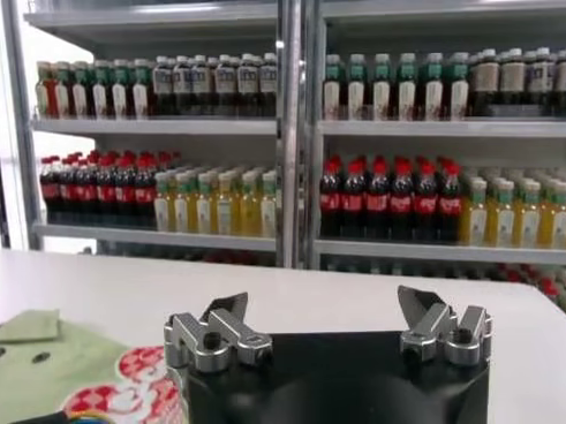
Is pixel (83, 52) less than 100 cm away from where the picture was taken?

No

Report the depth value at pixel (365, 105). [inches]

43.5 in

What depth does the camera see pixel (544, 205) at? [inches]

38.5 in

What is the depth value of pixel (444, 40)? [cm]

124.2 cm

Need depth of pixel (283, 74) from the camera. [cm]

99.3 cm

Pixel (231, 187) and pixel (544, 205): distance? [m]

0.919 m

